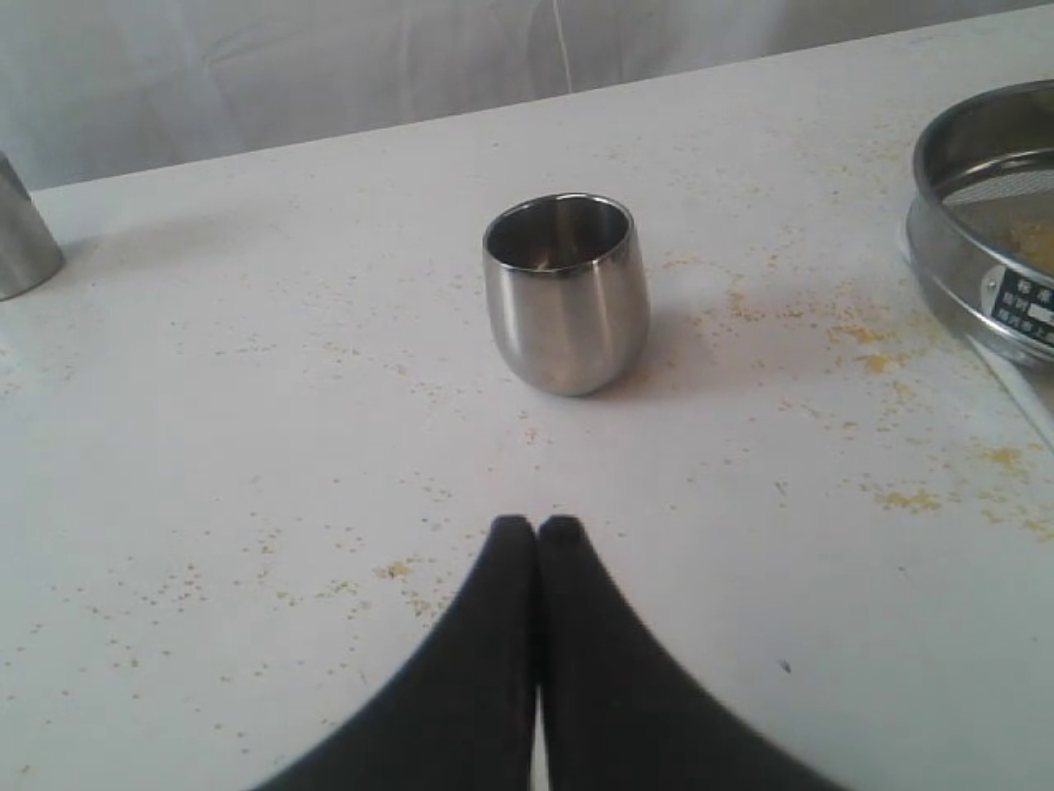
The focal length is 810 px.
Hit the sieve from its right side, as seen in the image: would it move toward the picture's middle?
Yes

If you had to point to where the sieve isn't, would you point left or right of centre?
Left

